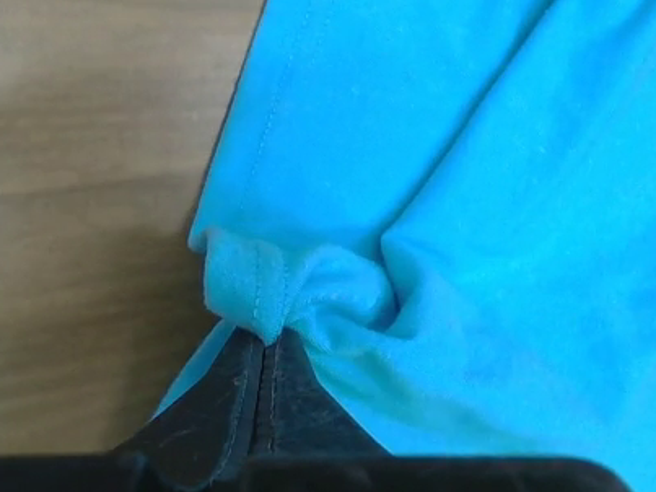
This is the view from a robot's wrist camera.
How far does the surface at (565,207) lie from the point of view of this shot?
A: 36 cm B: 9 cm C: 14 cm D: 22 cm
Answer:
D: 22 cm
Depth of the surface at (98,476) from the viewer?
A: 2 cm B: 3 cm
Answer:
B: 3 cm
How far away does the surface at (13,434) sit from the point where this was shot?
A: 16 cm B: 10 cm
Answer:
A: 16 cm
Tell me how far into the scene the surface at (59,149) sits, measured from the camera.
A: 16 cm B: 8 cm
Answer:
A: 16 cm
From where this photo was taken, how far away is the surface at (90,320)?
A: 4 cm B: 17 cm C: 6 cm D: 10 cm
Answer:
B: 17 cm
